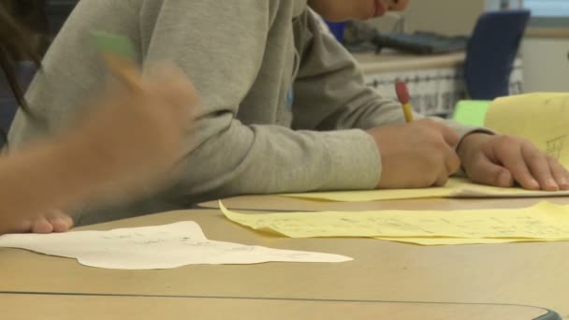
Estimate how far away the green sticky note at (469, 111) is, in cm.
276.9
